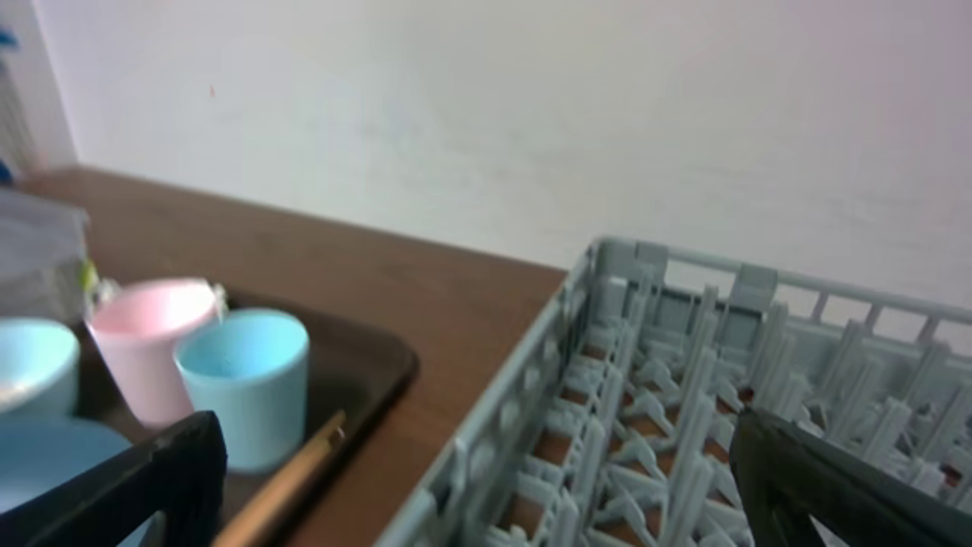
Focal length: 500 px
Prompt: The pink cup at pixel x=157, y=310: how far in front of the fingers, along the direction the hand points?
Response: 241 mm.

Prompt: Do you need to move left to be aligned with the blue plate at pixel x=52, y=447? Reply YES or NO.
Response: YES.

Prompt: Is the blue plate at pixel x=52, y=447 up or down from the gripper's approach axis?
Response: Down.

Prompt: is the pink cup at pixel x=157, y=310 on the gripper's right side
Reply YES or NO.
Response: NO.

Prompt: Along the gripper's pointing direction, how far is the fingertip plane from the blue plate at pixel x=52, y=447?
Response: 141 mm.

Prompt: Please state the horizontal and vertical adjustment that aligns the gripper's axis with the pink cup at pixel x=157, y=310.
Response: 239 mm to the left, then 104 mm down.

